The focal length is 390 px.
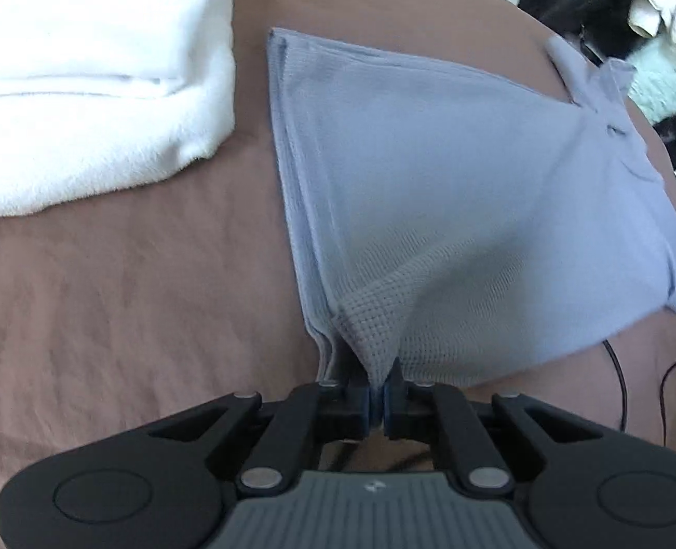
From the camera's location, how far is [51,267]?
132 mm

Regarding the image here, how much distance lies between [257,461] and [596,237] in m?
0.347

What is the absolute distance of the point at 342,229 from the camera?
0.199 metres

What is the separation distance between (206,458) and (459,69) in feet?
1.107

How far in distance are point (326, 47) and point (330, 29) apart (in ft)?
0.114

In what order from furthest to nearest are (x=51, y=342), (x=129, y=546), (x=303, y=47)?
1. (x=303, y=47)
2. (x=51, y=342)
3. (x=129, y=546)

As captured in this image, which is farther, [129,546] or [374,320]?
[374,320]

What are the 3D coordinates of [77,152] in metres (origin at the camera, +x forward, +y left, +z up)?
(0.136, 0.114, 0.053)

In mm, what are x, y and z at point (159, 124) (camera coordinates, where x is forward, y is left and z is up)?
(150, 79, 66)

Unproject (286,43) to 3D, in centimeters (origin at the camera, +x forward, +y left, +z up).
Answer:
(22.6, 3.7, 15.3)

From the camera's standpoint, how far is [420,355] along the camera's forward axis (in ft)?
0.600

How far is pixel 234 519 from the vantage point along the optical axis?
51 mm

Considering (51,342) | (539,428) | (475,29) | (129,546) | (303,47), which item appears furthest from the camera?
(475,29)

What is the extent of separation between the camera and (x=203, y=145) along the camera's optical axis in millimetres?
165

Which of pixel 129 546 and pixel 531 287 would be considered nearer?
pixel 129 546

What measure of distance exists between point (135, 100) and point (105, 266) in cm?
7.5

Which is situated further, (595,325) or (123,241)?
(595,325)

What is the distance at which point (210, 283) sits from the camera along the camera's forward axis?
0.536ft

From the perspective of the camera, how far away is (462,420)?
0.081m

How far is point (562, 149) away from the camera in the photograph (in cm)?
32.1

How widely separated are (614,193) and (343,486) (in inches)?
17.29

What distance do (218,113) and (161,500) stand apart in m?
0.162

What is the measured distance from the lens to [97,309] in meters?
0.137
